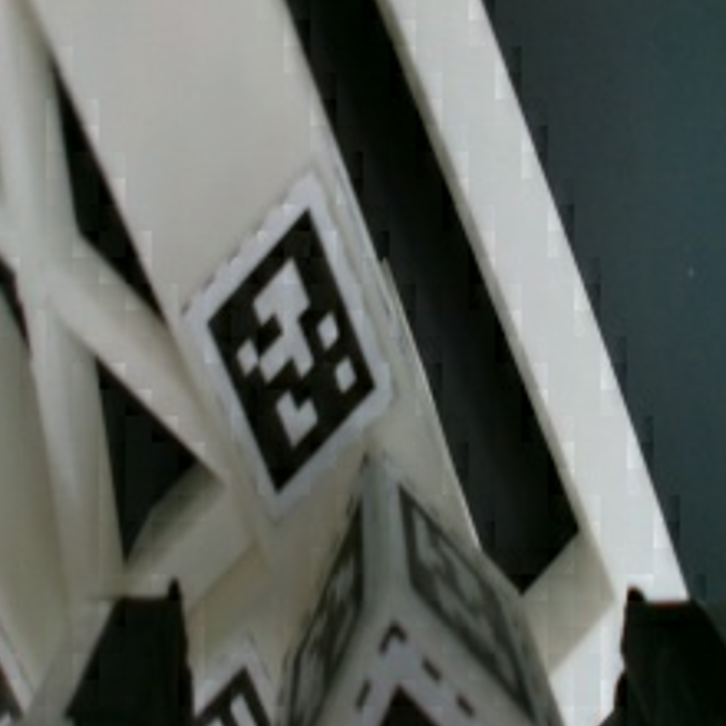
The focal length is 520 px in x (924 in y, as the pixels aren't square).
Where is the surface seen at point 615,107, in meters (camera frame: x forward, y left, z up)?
(0.178, -0.086, 0.049)

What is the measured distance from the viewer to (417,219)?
18.0 cm

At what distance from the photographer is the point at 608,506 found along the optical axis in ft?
0.54

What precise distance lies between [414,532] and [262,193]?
37mm

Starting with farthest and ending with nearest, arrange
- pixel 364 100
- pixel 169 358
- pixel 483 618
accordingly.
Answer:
pixel 364 100, pixel 169 358, pixel 483 618

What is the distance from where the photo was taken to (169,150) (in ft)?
0.26

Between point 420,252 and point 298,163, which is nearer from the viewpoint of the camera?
point 298,163

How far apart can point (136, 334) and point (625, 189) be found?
0.16 meters

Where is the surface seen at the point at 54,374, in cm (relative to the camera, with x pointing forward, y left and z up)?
(9.3, 5.5, -0.1)

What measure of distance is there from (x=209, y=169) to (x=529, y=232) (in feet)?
0.33

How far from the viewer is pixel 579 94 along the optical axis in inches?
6.95

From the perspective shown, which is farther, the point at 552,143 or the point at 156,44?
the point at 552,143

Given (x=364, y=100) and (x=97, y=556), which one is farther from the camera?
(x=364, y=100)

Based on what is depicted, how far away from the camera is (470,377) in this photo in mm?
188

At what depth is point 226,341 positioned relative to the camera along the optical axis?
0.08 m

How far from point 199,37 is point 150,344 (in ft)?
0.11

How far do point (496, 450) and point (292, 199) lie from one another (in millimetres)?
131

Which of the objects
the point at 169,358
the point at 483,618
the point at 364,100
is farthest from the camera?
the point at 364,100

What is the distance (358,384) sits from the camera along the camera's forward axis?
85mm

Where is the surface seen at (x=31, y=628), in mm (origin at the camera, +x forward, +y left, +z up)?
(92, 58, -26)

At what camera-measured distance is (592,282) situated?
18.5 cm

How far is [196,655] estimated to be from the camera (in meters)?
0.09

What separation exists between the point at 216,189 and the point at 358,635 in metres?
0.04
